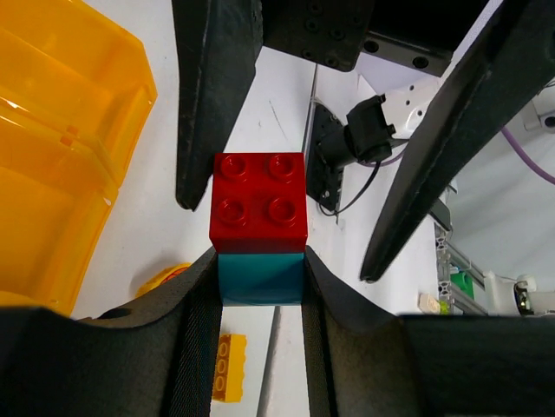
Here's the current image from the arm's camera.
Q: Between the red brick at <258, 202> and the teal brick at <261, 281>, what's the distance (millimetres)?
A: 31mm
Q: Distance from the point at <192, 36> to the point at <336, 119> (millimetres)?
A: 589mm
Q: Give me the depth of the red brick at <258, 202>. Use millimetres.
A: 110mm
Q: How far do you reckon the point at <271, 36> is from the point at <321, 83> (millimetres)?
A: 558mm
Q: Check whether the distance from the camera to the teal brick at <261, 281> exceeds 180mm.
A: No
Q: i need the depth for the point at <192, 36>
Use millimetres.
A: 90mm
